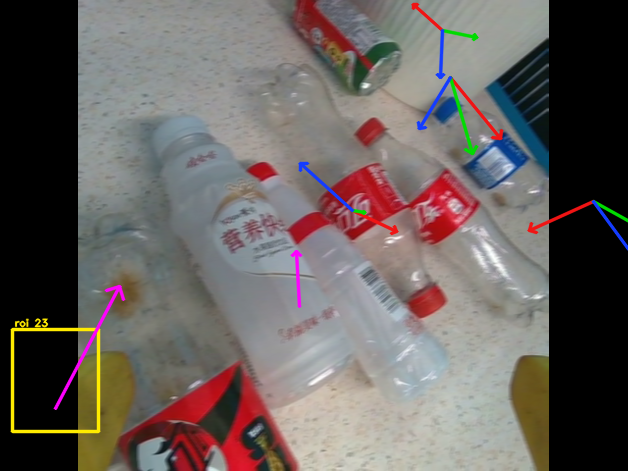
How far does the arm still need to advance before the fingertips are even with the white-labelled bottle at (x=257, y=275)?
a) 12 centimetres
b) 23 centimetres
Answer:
a)
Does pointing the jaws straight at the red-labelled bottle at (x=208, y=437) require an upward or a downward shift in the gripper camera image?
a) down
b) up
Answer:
a)
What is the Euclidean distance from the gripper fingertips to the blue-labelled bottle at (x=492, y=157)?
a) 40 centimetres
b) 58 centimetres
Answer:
a)
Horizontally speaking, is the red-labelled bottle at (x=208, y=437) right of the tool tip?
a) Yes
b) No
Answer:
b)
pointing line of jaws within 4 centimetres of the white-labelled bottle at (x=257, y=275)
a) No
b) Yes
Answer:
a)
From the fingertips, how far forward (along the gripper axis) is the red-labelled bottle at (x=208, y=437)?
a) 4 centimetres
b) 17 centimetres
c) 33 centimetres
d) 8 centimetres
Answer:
a)
